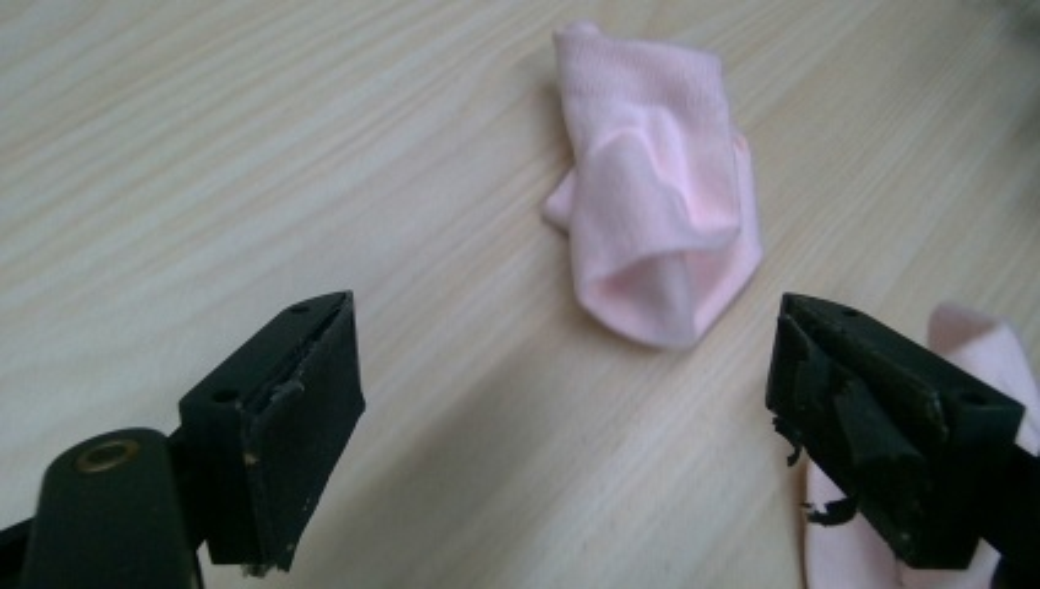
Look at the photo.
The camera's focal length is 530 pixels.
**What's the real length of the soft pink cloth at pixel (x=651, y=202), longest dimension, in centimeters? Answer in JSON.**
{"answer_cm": 9}

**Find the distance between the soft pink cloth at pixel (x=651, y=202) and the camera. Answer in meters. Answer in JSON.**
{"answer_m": 0.15}

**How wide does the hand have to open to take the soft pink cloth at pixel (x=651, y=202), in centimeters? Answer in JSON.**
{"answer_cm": 6}

